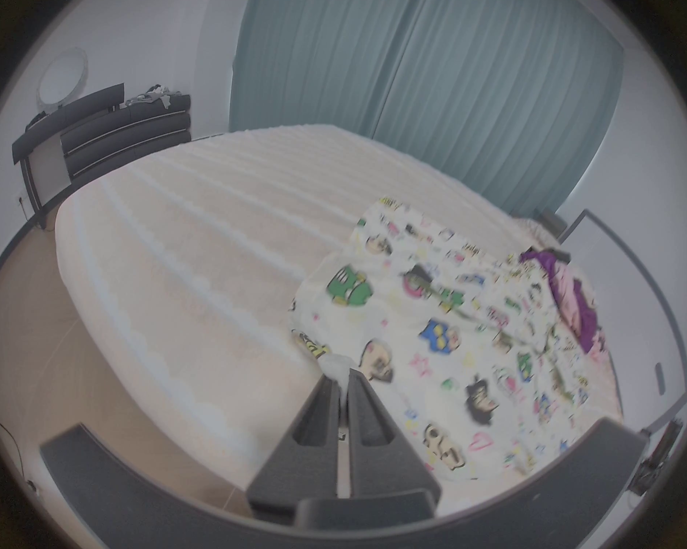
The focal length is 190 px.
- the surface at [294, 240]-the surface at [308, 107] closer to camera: The surface at [294, 240]
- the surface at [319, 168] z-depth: 42.4 cm
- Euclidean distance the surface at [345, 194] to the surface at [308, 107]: 153.1 cm
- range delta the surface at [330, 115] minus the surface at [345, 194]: 88.0 cm
